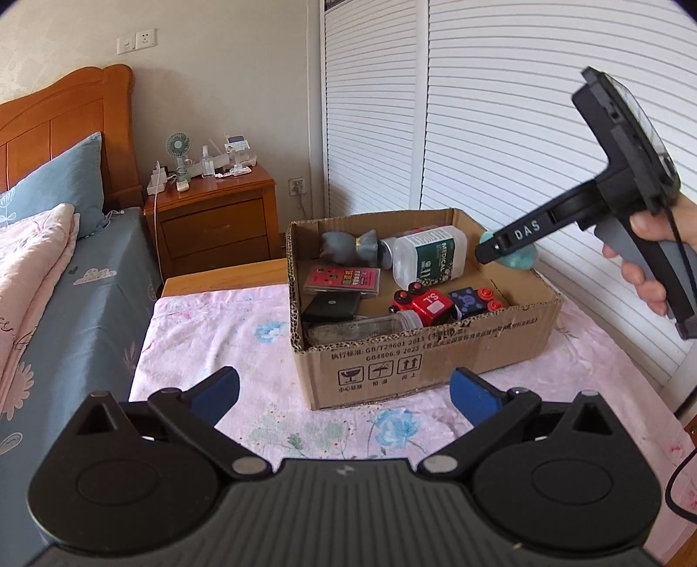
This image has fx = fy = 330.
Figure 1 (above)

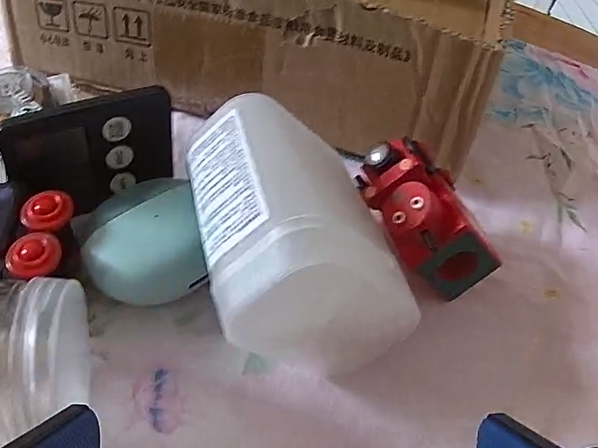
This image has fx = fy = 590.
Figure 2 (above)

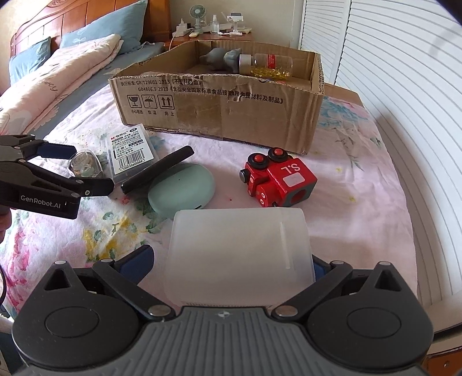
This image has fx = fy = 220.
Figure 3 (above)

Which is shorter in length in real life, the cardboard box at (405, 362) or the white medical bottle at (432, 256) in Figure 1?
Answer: The white medical bottle.
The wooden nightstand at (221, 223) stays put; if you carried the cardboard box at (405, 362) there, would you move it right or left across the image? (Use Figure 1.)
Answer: Left.
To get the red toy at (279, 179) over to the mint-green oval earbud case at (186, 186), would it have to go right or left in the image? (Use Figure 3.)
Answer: Left.
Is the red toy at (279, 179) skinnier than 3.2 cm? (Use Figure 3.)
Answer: No.
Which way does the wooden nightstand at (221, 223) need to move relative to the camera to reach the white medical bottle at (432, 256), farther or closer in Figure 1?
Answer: Closer.
